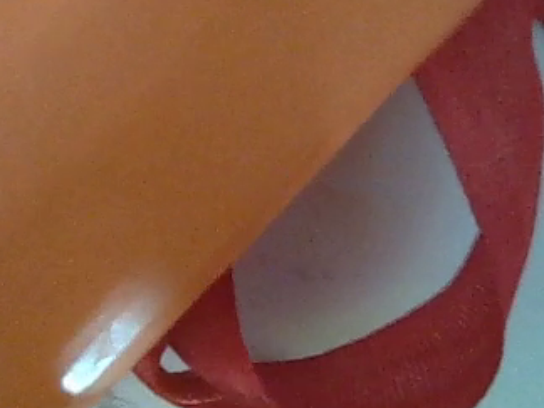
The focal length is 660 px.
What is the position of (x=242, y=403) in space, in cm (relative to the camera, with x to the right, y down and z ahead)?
(-0.3, 2.4, 7.7)

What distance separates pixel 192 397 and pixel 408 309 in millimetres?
29

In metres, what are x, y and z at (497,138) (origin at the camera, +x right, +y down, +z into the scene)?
(0.025, -0.007, 0.071)

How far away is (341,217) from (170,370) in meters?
0.027

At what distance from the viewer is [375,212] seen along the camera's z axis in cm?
7.9

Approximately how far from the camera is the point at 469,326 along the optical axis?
0.256 ft

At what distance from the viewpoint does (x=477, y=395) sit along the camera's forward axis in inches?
3.14

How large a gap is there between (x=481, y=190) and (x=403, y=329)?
0.020 meters

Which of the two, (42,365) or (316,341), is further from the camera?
(316,341)

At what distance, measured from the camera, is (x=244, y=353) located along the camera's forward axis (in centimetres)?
7.3

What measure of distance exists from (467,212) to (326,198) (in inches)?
0.67

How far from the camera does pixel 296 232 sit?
80mm

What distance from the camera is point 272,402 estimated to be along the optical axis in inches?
3.08

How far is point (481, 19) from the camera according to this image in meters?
0.066

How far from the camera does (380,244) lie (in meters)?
0.080

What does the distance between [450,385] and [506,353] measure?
10 millimetres

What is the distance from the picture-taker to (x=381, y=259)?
8.0cm

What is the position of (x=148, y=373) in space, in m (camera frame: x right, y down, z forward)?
(-0.014, 0.020, 0.076)
